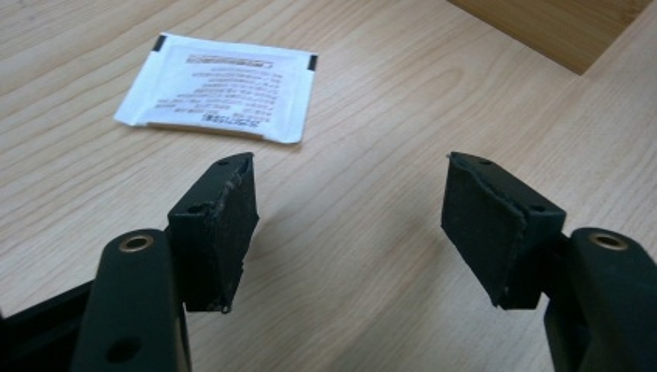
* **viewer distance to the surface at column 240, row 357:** 9.2 centimeters
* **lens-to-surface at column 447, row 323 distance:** 9.7 centimeters
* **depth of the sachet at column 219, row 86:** 13.4 centimeters
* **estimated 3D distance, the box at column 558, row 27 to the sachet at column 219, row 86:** 14.0 centimeters
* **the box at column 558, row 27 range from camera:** 13.6 centimeters
